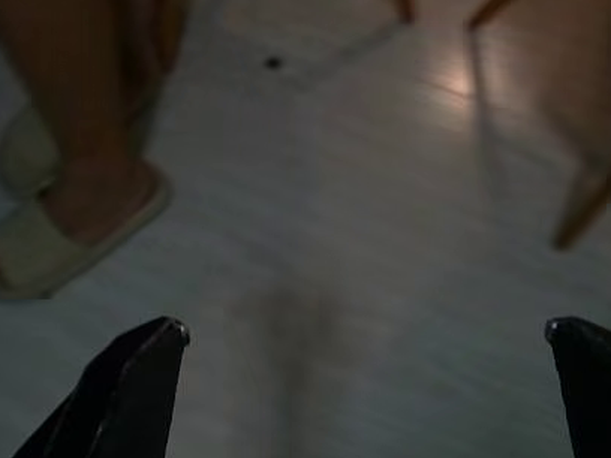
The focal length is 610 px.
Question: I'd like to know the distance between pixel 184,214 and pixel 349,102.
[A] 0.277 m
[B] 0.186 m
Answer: A

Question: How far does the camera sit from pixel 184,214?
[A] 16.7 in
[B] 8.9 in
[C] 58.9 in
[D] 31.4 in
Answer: D

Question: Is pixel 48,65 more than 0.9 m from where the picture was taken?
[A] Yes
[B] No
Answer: B

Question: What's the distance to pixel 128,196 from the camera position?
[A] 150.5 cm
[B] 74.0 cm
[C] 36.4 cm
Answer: B

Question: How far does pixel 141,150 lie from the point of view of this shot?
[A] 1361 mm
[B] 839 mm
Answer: B

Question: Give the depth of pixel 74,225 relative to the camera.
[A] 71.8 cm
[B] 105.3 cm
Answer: A

